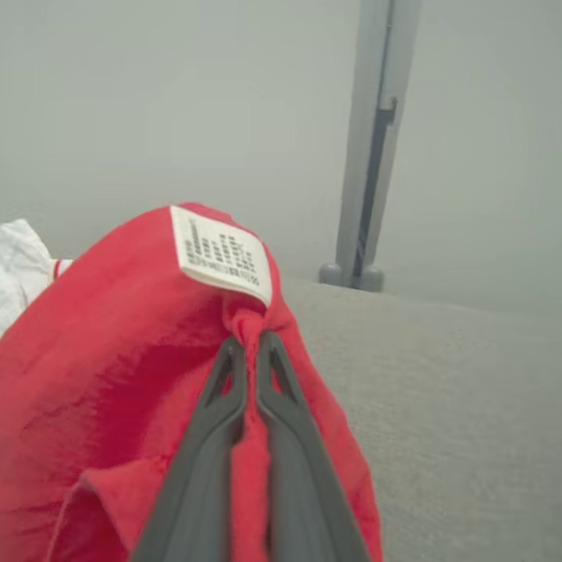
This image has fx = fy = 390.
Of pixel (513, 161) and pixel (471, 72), pixel (513, 161) is lower.
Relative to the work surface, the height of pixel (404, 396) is 0 mm.
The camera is 196 mm above the work surface.
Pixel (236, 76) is 188 mm above the work surface.
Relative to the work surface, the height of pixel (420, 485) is 0 mm.
